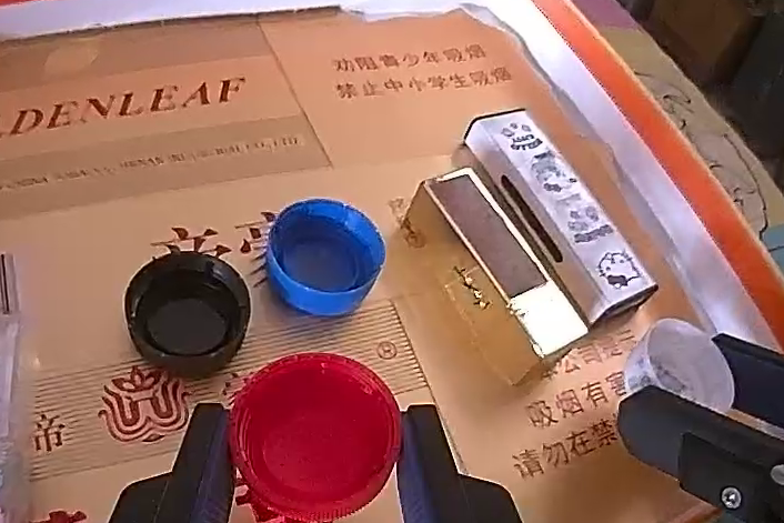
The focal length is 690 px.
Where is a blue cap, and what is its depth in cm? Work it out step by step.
Position in the image: (325, 255)
Edge pixels: (267, 244), (380, 272)
Size in the image = sqrt((380 - 267)**2 + (272 - 244)**2) = 116 px
Actual size ~ 3.1 cm
Depth = focal length * actual size / size in the image = 690 * 3.1 / 116 = 18.4 cm
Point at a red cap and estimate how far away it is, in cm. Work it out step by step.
Position in the image: (314, 439)
Edge pixels: (292, 354), (338, 521)
Size in the image = sqrt((338 - 292)**2 + (521 - 354)**2) = 173 px
Actual size ~ 3.2 cm
Depth = focal length * actual size / size in the image = 690 * 3.2 / 173 = 12.8 cm
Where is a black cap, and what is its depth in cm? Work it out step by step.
Position in the image: (187, 314)
Edge pixels: (187, 252), (187, 378)
Size in the image = 378 - 252 = 126 px
Actual size ~ 3.2 cm
Depth = focal length * actual size / size in the image = 690 * 3.2 / 126 = 17.5 cm
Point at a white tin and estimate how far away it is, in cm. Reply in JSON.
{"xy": [564, 214], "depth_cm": 20.3}
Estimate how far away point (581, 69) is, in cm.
24.8
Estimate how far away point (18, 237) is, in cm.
18.0
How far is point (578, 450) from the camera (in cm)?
17.0
